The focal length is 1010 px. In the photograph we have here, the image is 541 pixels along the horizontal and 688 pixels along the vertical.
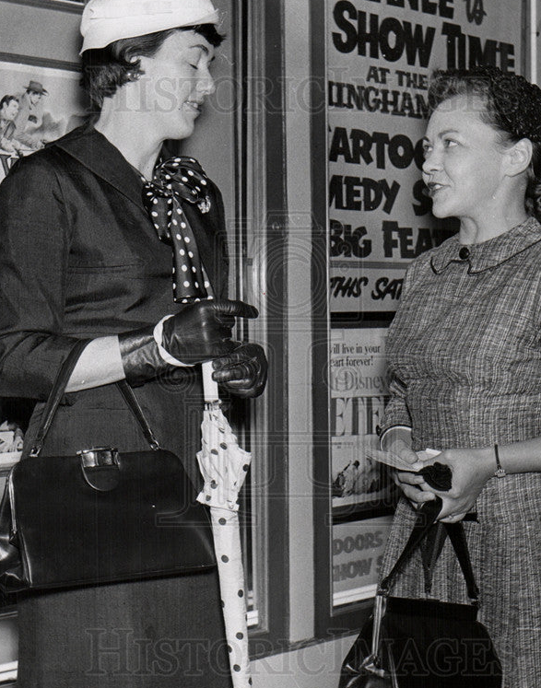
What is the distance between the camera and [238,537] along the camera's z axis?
2.05 m

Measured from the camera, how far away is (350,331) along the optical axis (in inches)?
101

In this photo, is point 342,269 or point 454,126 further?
point 342,269

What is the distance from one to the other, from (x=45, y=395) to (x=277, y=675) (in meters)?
1.03

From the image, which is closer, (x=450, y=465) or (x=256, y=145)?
(x=450, y=465)

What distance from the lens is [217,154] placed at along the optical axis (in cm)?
237

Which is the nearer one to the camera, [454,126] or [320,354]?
[454,126]

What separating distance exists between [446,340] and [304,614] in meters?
0.91

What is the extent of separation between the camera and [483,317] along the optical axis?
1.99m

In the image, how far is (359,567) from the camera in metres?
2.64

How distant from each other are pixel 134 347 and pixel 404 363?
58 centimetres

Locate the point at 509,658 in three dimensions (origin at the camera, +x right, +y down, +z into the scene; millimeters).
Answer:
(472, 624, 1960)

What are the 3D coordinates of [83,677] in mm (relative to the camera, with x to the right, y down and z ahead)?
(-363, 646, 1934)

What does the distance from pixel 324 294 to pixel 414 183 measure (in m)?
0.42

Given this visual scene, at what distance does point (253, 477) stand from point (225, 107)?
88cm

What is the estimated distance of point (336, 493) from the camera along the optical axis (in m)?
2.59

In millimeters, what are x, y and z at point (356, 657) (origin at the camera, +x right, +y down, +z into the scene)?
(162, 593, 1881)

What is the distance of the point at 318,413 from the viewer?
2.53m

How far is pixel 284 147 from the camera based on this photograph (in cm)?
246

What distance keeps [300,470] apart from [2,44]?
1.19m

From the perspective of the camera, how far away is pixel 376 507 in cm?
266
